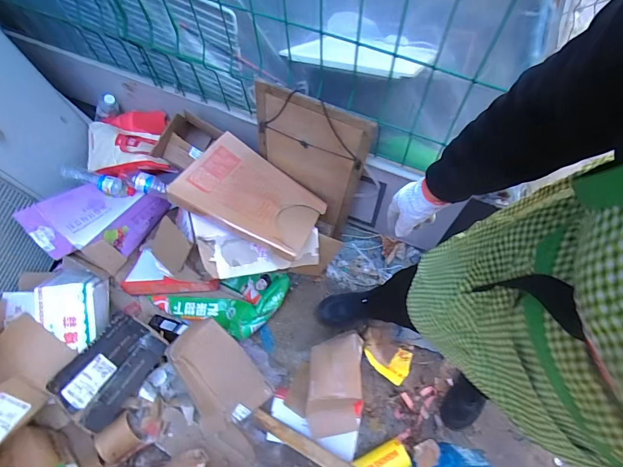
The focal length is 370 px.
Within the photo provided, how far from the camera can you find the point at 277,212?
40.92 inches

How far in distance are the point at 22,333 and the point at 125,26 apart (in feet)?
3.018

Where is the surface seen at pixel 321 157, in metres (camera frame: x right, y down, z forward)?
(0.030, -0.206, 1.003)

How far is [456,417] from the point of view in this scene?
111.8 centimetres

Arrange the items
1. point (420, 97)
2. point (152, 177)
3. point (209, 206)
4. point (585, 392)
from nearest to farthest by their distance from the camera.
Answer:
point (585, 392) < point (420, 97) < point (209, 206) < point (152, 177)

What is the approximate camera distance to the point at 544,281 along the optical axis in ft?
1.168

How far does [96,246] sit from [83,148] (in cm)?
36.8

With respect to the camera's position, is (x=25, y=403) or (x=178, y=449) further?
(x=178, y=449)

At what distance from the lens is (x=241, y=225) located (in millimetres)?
936

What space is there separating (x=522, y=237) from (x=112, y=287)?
1261mm

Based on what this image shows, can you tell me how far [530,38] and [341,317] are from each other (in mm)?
850

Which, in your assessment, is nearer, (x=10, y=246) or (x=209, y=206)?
(x=209, y=206)

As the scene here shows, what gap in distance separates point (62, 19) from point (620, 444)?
154.1cm

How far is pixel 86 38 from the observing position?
118.2 centimetres

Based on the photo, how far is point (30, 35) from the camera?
1.289 metres

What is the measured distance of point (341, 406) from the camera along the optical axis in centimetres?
105.9

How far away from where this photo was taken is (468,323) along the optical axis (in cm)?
59.5

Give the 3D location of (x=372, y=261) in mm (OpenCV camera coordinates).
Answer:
(226, 102, 1358)

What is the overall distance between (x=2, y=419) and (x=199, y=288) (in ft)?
1.821

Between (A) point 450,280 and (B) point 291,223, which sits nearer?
(A) point 450,280

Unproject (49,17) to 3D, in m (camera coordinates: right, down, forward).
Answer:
(-0.791, -0.652, 1.161)

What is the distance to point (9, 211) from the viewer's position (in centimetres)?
110.0

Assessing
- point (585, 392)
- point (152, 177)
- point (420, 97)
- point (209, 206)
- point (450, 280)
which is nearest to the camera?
point (585, 392)
